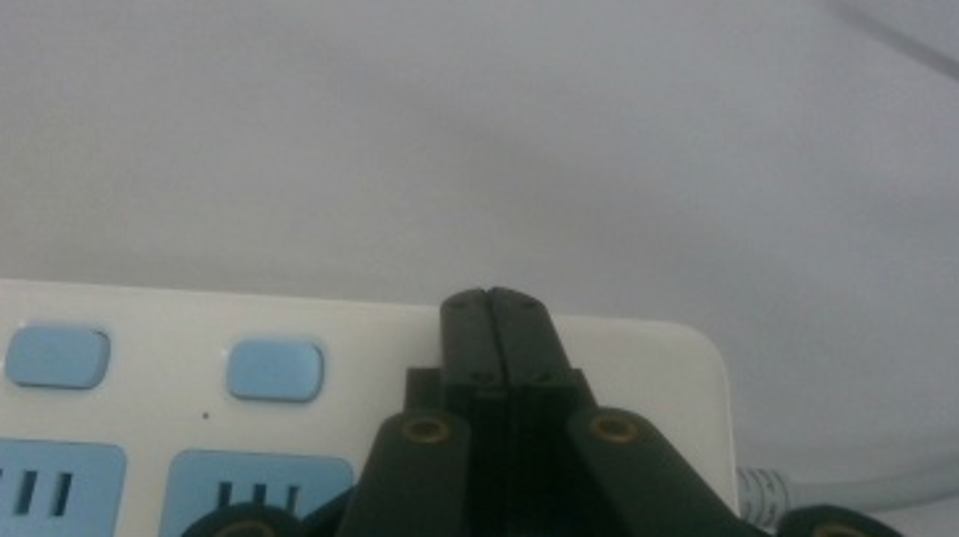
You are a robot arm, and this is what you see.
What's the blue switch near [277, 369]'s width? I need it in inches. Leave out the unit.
0.5
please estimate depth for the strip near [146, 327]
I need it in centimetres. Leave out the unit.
11.3
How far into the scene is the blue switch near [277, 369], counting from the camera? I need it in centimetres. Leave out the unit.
11.1
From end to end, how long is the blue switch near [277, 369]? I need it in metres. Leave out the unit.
0.018
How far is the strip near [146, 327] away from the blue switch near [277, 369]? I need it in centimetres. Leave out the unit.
2.8
